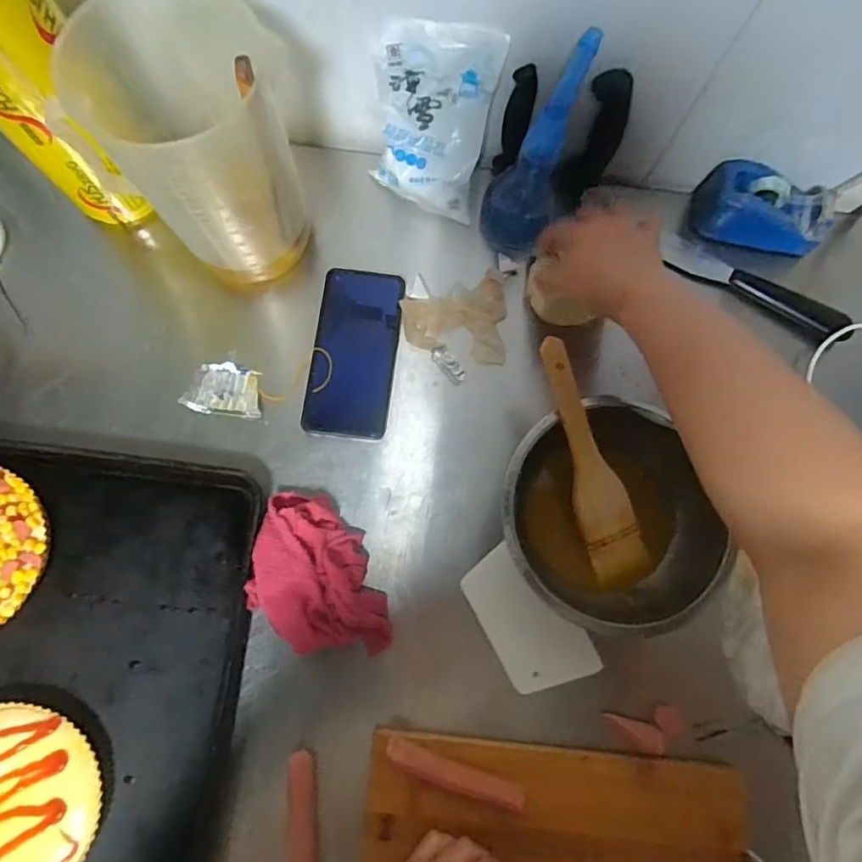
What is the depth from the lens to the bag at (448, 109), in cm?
48.6
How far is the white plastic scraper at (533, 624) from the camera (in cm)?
47.2
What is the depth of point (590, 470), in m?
0.445
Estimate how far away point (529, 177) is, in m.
0.462
